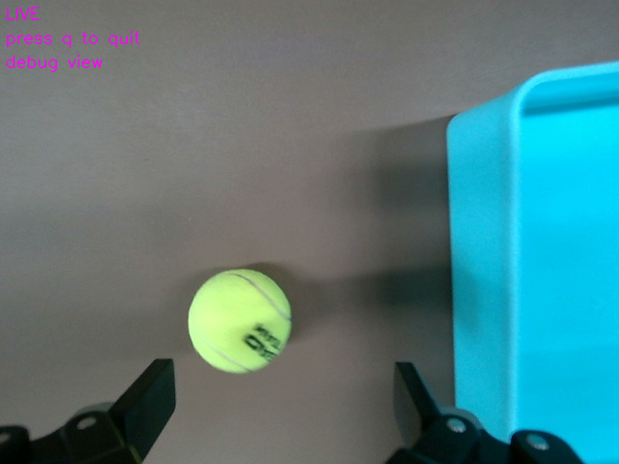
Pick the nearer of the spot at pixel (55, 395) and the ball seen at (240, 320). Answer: ball seen at (240, 320)
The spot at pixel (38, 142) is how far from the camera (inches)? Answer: 9.9
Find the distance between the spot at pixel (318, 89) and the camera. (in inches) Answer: 9.8
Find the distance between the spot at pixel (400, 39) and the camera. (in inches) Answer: 9.6
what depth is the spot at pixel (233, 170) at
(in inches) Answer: 10.2
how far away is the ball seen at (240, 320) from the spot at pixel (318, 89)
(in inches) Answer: 6.2
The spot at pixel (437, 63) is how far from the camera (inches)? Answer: 9.7
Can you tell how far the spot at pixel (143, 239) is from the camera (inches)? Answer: 10.6
